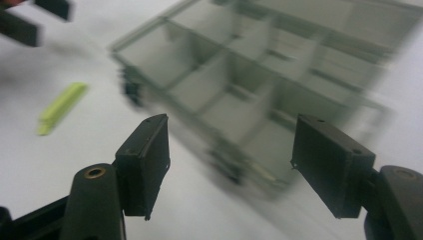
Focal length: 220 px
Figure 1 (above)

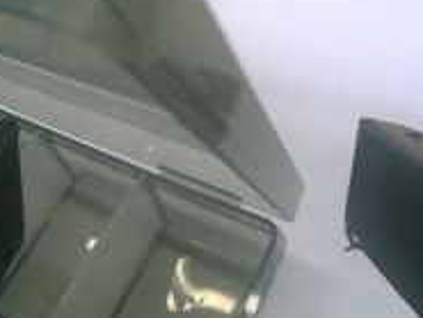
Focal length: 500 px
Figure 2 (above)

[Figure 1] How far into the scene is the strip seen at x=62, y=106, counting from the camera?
Depth: 220 mm.
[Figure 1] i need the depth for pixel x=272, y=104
It's about 173 mm away.
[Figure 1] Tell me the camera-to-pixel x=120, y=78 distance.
About 244 mm.
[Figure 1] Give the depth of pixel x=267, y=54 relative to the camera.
Roughly 224 mm.
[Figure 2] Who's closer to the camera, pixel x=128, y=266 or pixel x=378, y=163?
Pixel x=378, y=163 sits closer.
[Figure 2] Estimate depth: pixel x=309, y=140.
The depth is 220 mm.
